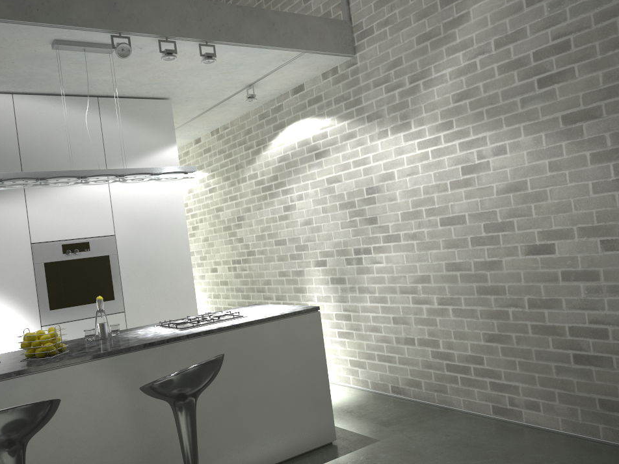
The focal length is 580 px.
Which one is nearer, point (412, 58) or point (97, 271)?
point (412, 58)

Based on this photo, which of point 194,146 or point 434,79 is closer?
point 434,79

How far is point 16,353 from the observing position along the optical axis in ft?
11.9

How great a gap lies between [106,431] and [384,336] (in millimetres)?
2603

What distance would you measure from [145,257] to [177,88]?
1.60m

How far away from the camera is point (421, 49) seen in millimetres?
4419

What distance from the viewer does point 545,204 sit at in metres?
3.70

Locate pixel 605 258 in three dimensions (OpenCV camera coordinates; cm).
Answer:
(175, 16, 342)

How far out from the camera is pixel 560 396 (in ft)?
12.3

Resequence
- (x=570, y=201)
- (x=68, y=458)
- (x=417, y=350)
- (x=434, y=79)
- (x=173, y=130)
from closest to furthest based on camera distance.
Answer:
(x=68, y=458) → (x=570, y=201) → (x=434, y=79) → (x=417, y=350) → (x=173, y=130)

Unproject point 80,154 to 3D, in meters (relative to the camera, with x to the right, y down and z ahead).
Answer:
(-2.03, -0.69, 5.09)

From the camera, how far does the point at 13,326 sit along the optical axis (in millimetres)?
4673

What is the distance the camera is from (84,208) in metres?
5.07

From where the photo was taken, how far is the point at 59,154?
16.4 ft

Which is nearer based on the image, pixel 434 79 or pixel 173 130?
pixel 434 79

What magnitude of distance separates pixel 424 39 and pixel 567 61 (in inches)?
47.4

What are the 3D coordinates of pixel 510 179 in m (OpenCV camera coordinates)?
(1.35, -0.35, 3.89)

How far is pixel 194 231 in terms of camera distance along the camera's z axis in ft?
26.6

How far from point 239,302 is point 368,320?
8.05ft

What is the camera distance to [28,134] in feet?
15.9

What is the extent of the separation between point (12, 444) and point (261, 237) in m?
4.31

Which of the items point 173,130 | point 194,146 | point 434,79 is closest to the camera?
point 434,79

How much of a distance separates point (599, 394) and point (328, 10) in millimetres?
3829
